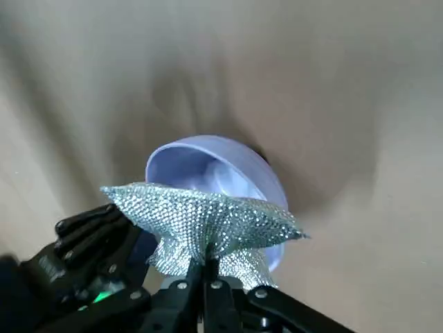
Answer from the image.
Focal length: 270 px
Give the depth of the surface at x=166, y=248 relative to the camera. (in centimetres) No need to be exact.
Looks like 16 centimetres.
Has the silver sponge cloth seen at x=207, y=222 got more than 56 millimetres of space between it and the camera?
Yes.
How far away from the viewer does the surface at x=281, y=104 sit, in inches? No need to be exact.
That's 8 inches.
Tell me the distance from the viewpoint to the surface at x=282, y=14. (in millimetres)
176 millimetres.
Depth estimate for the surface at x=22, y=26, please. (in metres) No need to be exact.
It's 0.30 metres away.
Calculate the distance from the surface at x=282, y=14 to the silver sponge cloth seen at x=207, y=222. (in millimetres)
It comes to 145 millimetres.
